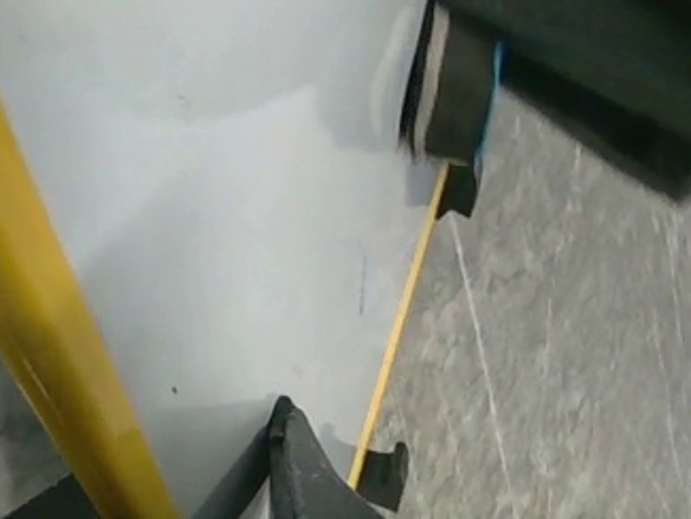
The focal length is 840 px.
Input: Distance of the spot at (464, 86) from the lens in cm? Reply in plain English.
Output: Estimated at 20.9 cm.
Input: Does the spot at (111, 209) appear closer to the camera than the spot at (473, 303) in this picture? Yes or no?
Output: Yes
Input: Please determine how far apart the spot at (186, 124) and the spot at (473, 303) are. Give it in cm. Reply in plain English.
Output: roughly 34.5 cm
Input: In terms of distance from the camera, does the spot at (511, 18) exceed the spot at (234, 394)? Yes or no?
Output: Yes
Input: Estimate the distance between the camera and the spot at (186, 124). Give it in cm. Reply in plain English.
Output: I'd estimate 8.8 cm.
